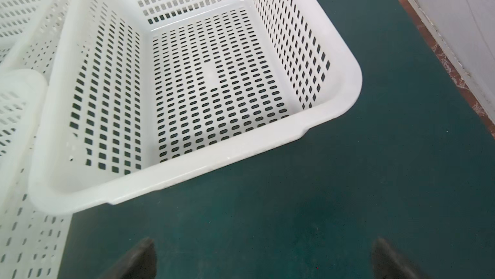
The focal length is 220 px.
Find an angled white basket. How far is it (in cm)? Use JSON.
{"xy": [204, 61], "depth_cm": 33.9}
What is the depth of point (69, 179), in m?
0.174
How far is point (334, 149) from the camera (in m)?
0.253
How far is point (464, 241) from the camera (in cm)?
19.8
